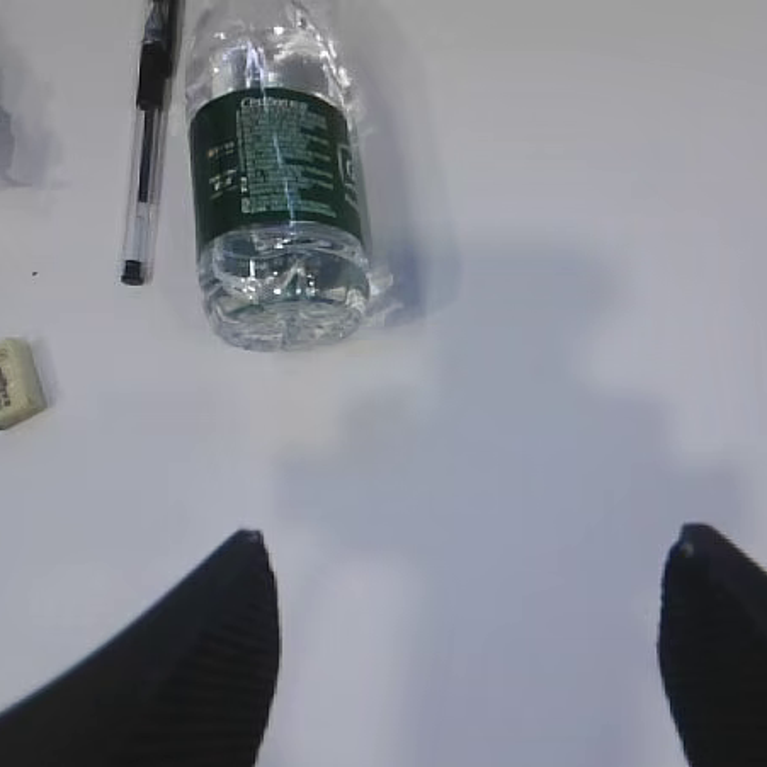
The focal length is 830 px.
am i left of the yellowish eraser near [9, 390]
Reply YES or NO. NO.
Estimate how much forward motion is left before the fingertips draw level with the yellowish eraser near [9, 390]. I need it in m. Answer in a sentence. In the gripper's forward direction, the gap from the tips to the yellowish eraser near [9, 390] measures 0.21 meters.
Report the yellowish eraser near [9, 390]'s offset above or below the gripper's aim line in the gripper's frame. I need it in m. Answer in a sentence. The up/down offset of the yellowish eraser near [9, 390] from the tool axis, in the gripper's frame, is 0.07 meters down.
